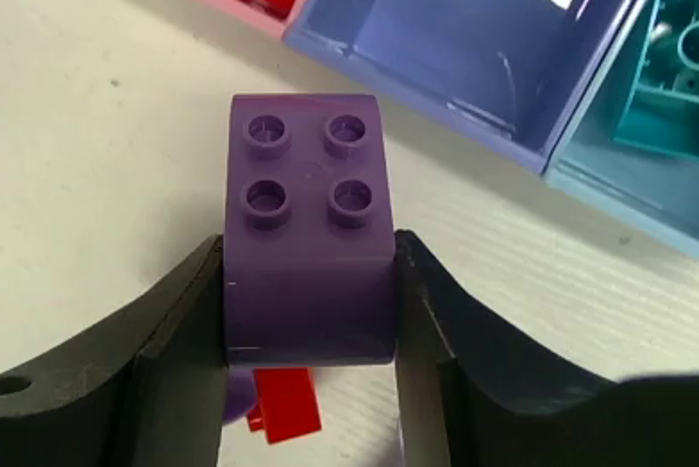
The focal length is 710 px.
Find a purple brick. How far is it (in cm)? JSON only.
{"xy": [310, 240], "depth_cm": 13.2}
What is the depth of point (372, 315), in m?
0.130
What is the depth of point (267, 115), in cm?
15.3
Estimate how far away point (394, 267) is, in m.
0.127
